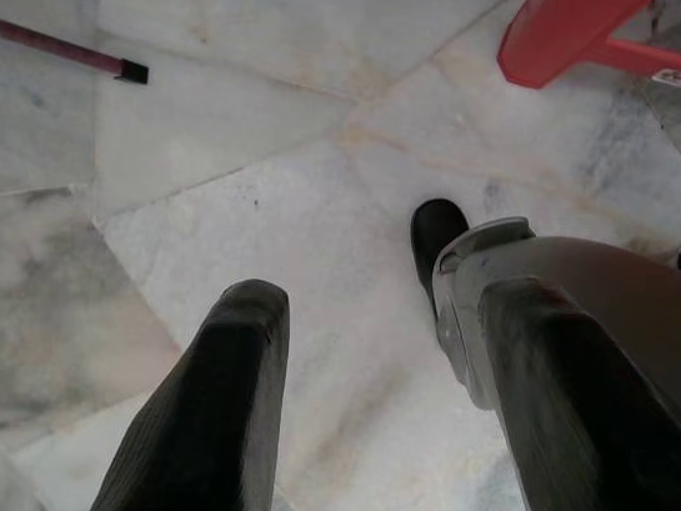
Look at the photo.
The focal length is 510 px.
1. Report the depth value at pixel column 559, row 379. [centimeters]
6.8 cm
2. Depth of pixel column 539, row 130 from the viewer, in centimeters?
59.5 cm
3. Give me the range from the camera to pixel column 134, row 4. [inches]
24.6 in
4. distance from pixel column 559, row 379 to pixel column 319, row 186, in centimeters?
56.6 cm
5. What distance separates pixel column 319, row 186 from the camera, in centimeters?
62.3 cm
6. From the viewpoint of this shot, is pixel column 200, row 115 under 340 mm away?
No
